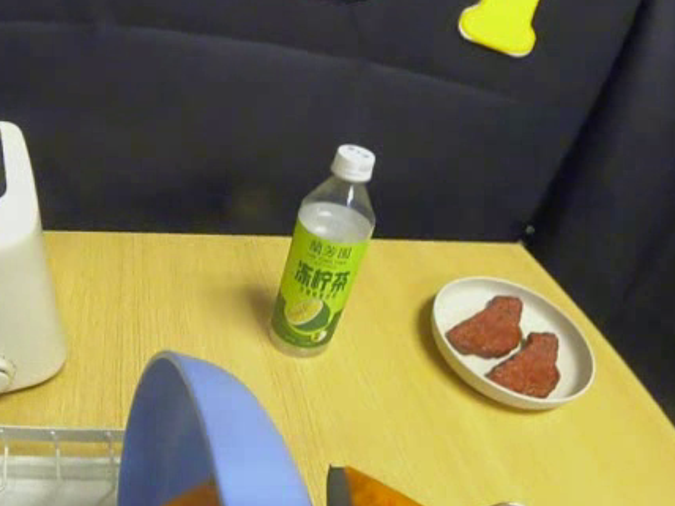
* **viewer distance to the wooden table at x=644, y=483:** 39.6 cm
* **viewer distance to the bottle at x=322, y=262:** 38.4 cm
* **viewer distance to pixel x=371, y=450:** 38.1 cm
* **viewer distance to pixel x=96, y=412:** 34.1 cm
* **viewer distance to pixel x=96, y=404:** 34.8 cm
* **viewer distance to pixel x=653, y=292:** 85.5 cm
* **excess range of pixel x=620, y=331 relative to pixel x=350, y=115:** 28.9 cm
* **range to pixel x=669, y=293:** 83.1 cm
